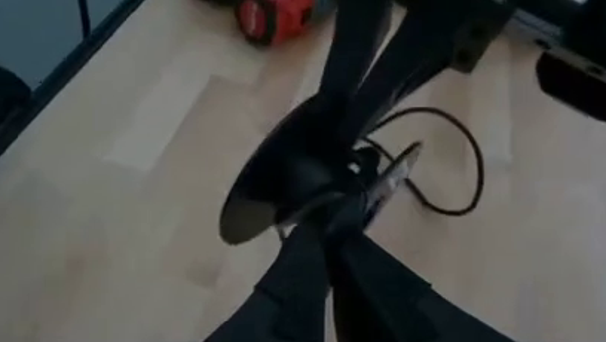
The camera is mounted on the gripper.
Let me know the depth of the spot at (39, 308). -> 30.9 centimetres
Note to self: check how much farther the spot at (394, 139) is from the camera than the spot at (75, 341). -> 16.0 centimetres
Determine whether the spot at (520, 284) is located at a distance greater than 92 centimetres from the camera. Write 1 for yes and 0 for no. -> 0
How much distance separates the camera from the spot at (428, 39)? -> 16.6 centimetres
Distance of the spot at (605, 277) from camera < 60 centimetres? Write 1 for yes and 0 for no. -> 1
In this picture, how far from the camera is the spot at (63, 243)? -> 33.9 centimetres
